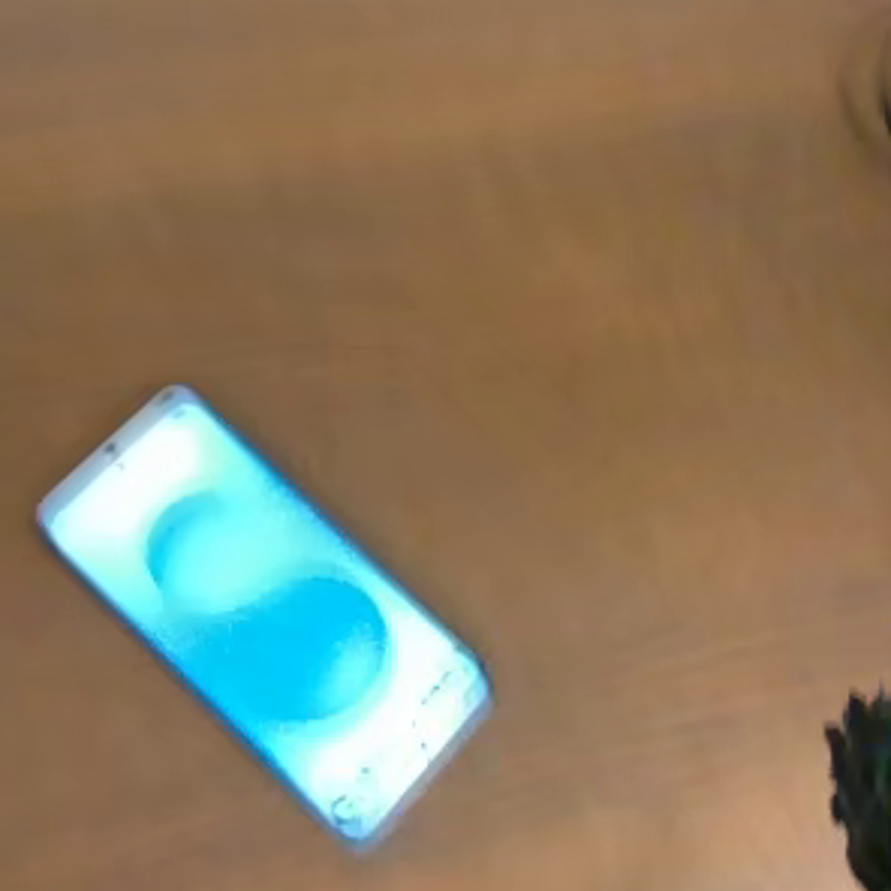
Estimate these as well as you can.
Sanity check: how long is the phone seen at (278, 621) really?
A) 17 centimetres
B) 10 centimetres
A) 17 centimetres
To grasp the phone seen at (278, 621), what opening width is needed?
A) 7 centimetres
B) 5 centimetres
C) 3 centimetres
A) 7 centimetres
